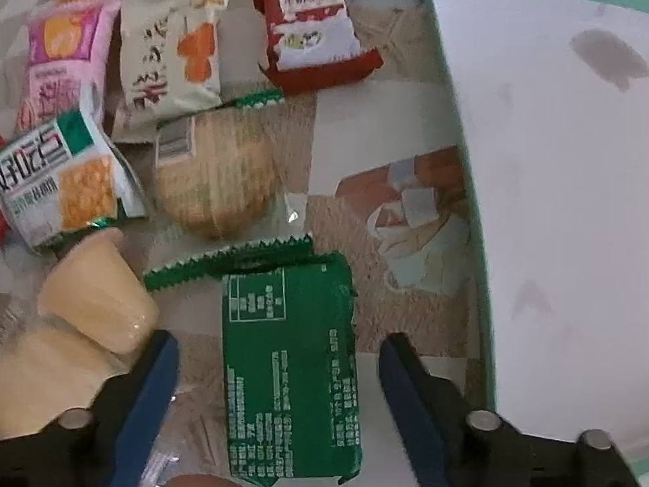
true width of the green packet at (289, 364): 4.1 centimetres
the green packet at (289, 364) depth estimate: 12.2 centimetres
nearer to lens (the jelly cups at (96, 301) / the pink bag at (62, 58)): the jelly cups
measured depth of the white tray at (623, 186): 13.6 centimetres
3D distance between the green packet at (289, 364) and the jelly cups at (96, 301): 7.3 centimetres
